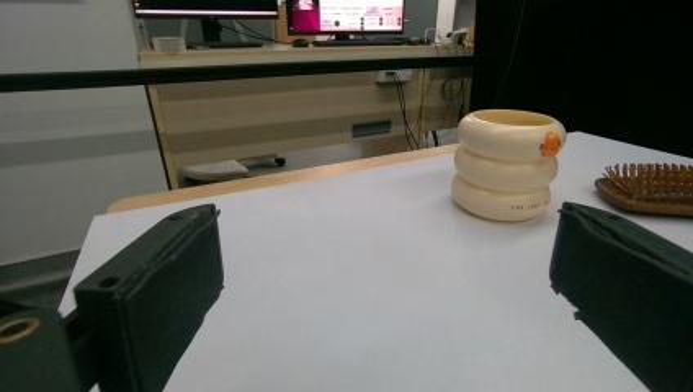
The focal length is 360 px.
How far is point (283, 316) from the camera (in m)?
0.246
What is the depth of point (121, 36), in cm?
114.2
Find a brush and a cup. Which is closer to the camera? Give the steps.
Brush: pixel (649, 188), depth ≈ 37.9 cm
Cup: pixel (505, 165), depth ≈ 33.8 cm
Compare the depths: 33.8 < 37.9
Closer: cup
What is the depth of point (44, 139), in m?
1.152
